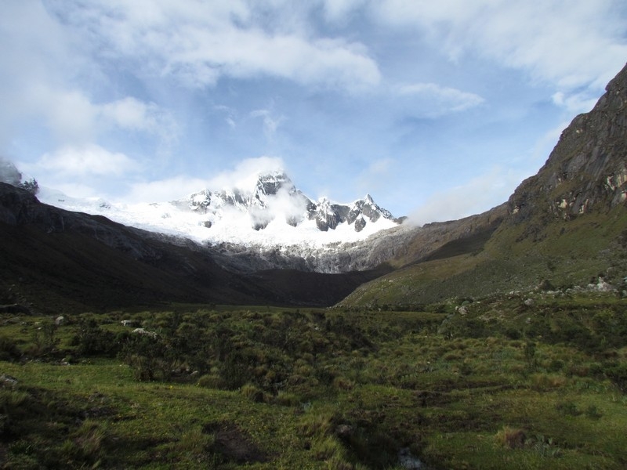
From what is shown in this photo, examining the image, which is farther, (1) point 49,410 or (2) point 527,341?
(2) point 527,341

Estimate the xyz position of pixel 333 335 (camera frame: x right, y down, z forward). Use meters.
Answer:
(1.71, 8.60, 32.34)

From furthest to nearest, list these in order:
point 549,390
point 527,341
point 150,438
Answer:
point 527,341, point 549,390, point 150,438

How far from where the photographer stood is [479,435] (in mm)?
12797

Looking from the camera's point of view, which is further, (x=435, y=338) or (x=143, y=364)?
(x=435, y=338)

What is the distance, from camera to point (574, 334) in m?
28.7

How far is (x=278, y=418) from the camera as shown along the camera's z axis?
12.2m

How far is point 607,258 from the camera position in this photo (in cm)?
7275

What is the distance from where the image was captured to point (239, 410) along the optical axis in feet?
40.1

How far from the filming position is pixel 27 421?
329 inches

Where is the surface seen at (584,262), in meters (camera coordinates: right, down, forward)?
(55.77, 5.57, 78.00)

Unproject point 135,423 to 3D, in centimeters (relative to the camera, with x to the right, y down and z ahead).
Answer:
(-459, 485, 975)

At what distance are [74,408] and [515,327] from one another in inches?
1497

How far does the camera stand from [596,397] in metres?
15.9

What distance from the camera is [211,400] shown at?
41.8ft

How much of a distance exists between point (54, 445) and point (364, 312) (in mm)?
58118

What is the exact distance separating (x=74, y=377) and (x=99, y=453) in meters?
6.88

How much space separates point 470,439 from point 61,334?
63.7 feet

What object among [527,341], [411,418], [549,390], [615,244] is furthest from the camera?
[615,244]

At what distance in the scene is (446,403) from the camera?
16641 mm

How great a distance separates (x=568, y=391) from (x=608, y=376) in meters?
2.72

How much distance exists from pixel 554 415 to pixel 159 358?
16400 mm

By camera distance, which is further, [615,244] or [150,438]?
[615,244]
